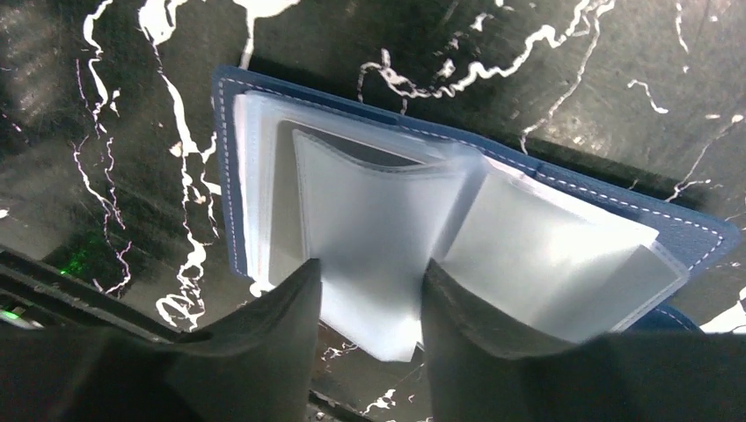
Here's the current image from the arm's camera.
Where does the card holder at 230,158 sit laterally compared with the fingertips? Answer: Something like 0.049m to the left.
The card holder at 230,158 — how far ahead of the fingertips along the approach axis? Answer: The card holder at 230,158 is 0.022m ahead.
